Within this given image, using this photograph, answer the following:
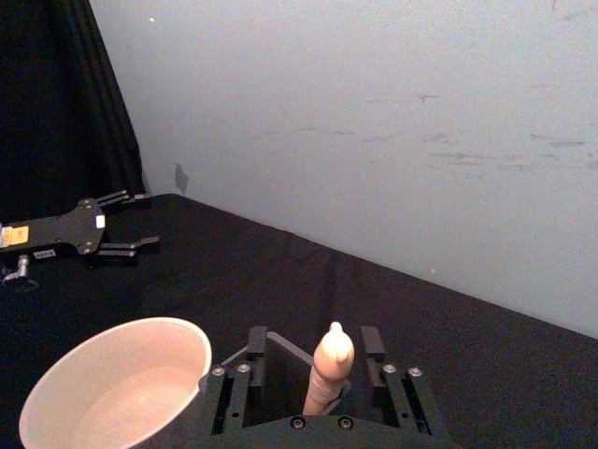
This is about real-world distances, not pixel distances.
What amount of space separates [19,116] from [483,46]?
3.122ft

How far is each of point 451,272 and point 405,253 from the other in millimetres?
62

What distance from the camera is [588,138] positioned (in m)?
0.29

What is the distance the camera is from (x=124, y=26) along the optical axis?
2.575 ft

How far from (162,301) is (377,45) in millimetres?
404

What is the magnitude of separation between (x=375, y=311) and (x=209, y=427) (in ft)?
1.05

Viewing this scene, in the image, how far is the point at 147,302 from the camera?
48.2 cm

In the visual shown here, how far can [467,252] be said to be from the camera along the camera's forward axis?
0.41 metres

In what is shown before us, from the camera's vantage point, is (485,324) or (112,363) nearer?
(112,363)

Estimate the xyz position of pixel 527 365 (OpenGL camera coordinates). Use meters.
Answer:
(0.201, -0.123, -0.318)

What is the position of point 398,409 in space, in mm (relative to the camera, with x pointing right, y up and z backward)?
(33, -60, -119)

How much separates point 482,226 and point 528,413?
0.589 ft

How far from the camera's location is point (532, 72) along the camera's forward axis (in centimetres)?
30.6

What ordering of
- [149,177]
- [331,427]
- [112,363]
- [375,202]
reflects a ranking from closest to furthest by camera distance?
[331,427] < [112,363] < [375,202] < [149,177]

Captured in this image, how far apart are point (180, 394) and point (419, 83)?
375 mm

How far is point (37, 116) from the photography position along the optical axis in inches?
33.73

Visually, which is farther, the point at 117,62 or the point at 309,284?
the point at 117,62

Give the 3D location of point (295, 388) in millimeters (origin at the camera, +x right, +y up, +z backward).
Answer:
(-1, -92, -207)

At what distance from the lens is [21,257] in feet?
1.17

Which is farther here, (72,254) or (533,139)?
(72,254)

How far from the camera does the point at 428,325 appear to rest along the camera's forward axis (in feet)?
1.24

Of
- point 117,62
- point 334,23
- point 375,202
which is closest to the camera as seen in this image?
point 334,23

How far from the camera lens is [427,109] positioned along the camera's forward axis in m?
0.38
